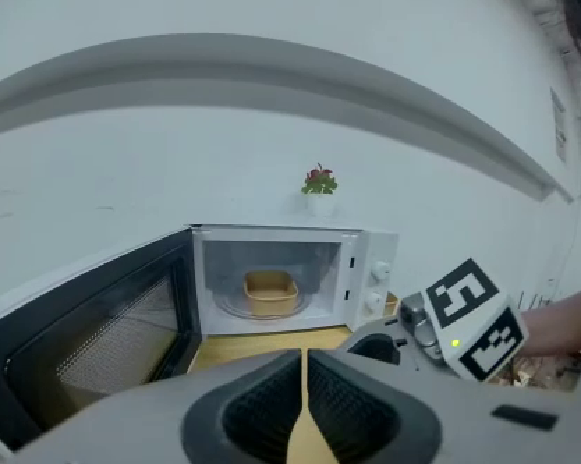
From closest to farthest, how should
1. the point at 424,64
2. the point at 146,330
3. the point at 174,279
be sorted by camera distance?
1. the point at 146,330
2. the point at 174,279
3. the point at 424,64

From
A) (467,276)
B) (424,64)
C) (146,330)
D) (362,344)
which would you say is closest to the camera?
(467,276)

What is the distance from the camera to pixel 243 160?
675 millimetres

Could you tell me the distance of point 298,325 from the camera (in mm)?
456

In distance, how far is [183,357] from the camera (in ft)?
0.984

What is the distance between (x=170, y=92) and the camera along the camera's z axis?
59.2 centimetres

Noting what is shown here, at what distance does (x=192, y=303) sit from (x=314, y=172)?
0.497m

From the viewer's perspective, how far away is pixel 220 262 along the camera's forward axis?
66.6 cm

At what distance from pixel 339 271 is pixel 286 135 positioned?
491mm

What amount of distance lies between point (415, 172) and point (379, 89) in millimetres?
364

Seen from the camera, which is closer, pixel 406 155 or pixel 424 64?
pixel 424 64

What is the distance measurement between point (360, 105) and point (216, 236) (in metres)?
0.707

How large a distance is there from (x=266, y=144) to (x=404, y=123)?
1.873 ft

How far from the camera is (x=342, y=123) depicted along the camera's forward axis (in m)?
0.705

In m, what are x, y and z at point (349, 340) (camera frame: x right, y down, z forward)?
(0.065, 0.123, 0.214)

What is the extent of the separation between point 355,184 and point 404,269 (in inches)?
17.76

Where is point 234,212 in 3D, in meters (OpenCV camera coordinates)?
(-0.188, -0.067, 0.699)

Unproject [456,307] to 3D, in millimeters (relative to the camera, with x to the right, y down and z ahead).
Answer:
(127, 57, 129)

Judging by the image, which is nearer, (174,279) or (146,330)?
(146,330)

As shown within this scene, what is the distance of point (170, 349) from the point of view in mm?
287

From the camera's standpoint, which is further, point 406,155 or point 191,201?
point 406,155

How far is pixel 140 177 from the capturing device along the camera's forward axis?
62.6 centimetres

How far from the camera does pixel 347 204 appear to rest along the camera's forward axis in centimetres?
76.1
